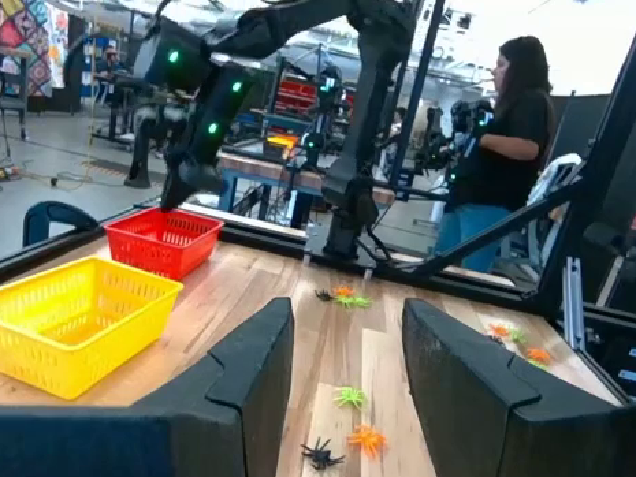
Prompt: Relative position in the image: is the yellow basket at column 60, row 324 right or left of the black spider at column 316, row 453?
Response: left

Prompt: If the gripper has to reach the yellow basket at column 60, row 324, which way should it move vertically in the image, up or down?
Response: down

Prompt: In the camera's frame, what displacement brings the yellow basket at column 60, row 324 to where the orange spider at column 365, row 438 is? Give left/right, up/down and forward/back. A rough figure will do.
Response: right 29 centimeters, down 9 centimeters, back 5 centimeters

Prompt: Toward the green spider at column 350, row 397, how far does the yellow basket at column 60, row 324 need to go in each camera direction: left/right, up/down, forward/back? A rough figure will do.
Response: right 28 centimeters, down 7 centimeters, back 0 centimeters

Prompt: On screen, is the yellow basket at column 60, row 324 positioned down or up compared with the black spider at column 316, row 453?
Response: up

